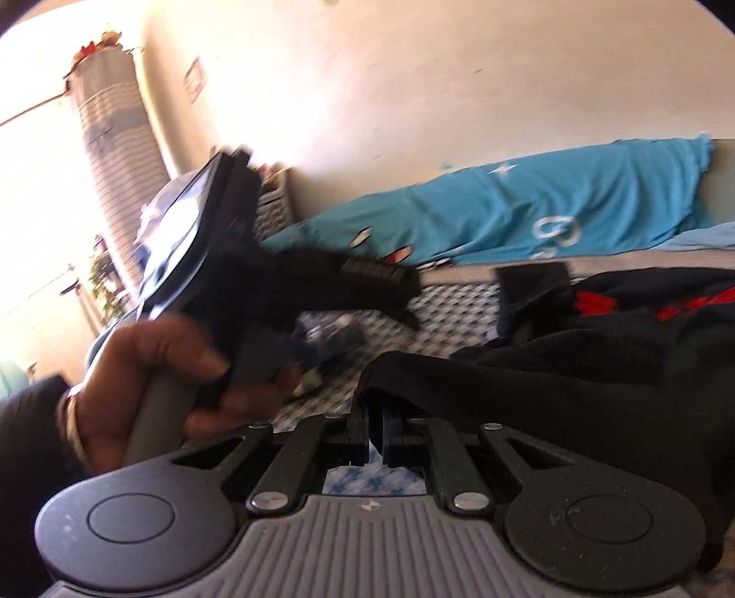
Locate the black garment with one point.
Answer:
(551, 382)

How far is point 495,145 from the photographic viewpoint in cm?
52.9

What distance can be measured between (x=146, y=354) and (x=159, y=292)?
0.04m

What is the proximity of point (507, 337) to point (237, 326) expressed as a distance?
0.804 feet

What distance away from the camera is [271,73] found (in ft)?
2.44

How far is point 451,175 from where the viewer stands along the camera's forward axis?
55.3cm

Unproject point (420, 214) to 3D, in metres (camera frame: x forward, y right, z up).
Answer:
(0.598, 0.091, 0.189)

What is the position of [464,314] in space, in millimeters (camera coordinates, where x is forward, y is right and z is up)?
(452, 128, 7)

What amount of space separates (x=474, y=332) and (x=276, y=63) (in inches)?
34.03

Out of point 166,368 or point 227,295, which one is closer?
point 166,368

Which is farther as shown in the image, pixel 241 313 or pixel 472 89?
pixel 472 89

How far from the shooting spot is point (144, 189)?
110.0 cm

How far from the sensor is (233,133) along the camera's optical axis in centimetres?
96.0

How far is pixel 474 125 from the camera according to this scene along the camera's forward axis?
534 mm

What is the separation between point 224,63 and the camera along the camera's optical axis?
2.699 ft

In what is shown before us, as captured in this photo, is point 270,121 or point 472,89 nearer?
point 472,89

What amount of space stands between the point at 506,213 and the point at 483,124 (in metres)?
0.19

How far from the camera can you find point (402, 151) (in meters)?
0.66
